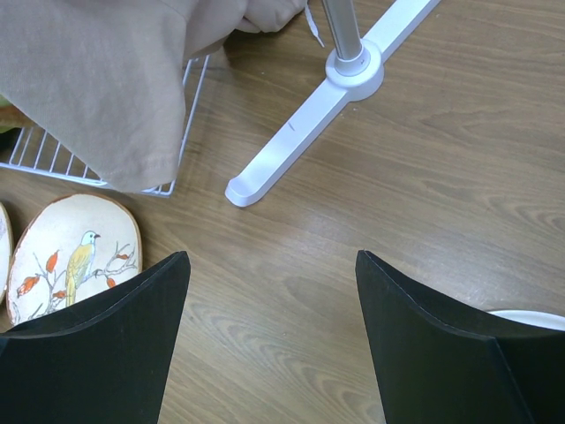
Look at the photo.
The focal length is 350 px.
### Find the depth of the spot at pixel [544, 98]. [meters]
0.314

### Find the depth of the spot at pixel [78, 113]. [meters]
0.201

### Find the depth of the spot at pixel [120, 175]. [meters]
0.245

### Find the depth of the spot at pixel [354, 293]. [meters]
0.327

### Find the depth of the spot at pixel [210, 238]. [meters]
0.384

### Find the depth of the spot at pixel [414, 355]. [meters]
0.083

